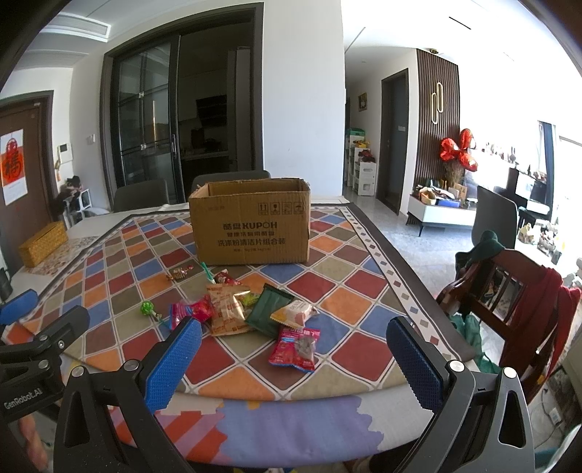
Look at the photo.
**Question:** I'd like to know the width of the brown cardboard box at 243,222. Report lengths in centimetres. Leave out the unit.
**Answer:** 22.8

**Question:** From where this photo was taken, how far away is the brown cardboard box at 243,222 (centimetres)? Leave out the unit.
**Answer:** 40.9

